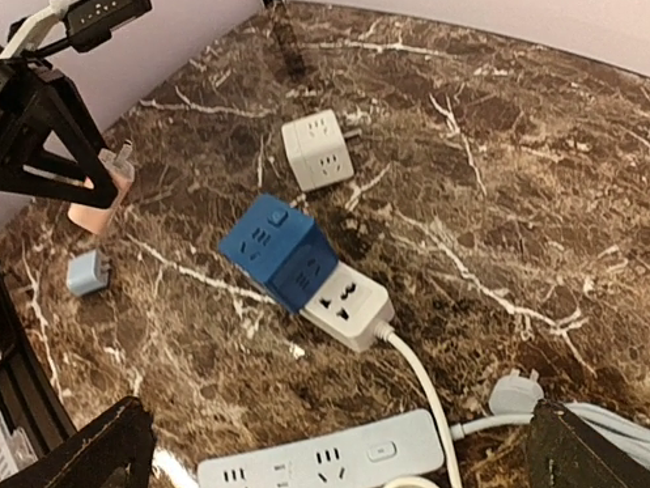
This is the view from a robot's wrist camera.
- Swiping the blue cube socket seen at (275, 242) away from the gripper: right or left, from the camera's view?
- Left
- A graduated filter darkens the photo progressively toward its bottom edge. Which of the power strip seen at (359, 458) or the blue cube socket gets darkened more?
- The power strip
